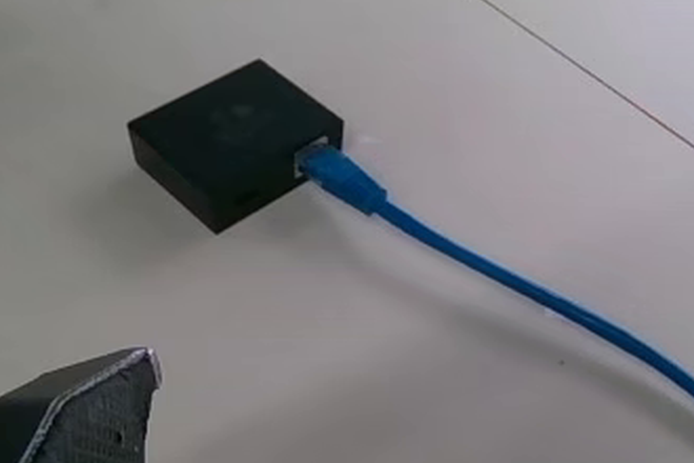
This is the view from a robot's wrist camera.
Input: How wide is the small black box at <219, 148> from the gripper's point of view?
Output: 5.8 centimeters or so.
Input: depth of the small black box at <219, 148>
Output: The camera is 26.8 centimeters from the small black box at <219, 148>.
